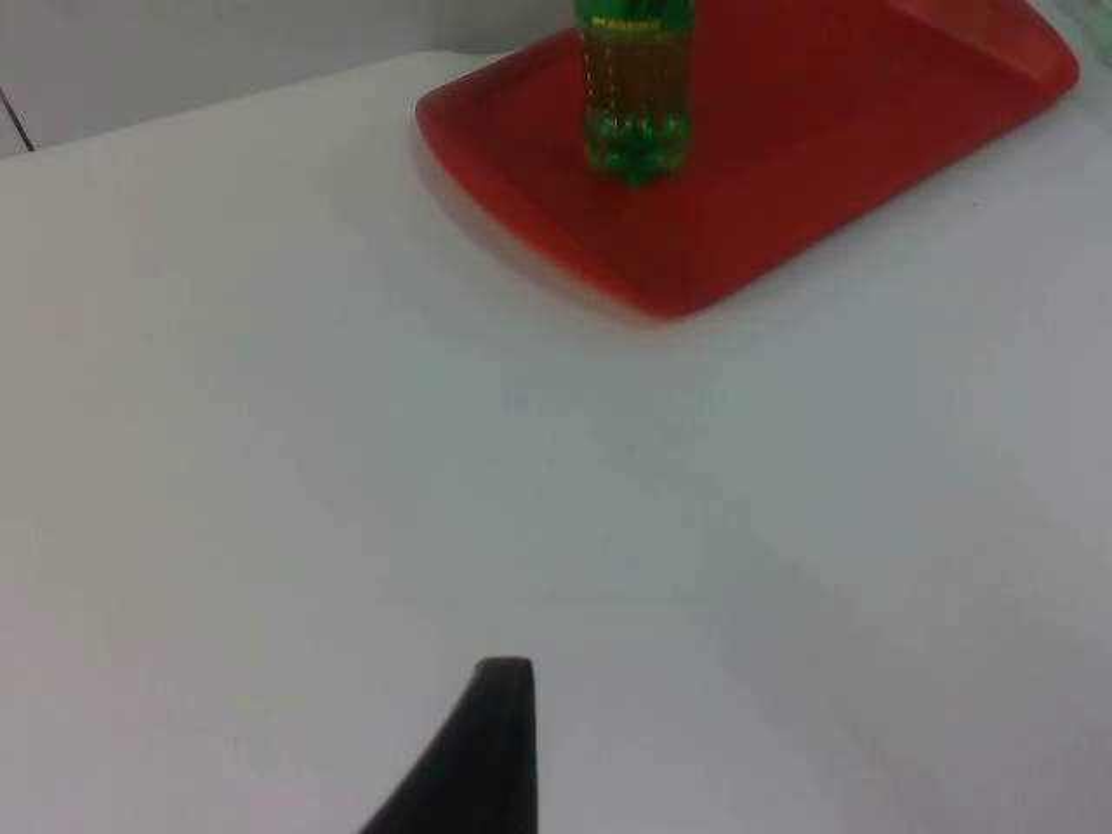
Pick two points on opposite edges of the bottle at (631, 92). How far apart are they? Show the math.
True size ≈ 5.7 cm
Opposite edges: (586, 92), (687, 92)
Size in pixels = 687 - 586 = 101 px
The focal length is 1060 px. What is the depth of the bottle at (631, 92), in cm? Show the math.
Distance = focal length * true size / size in pixels = 1060 * 5.7 / 101 = 59.8 cm
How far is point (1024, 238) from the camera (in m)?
0.587
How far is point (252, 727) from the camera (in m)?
0.425
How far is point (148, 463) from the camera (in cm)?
51.8
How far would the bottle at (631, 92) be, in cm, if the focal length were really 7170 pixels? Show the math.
Distance = focal length * true size / size in pixels = 7170 * 5.7 / 101 = 404.6 cm
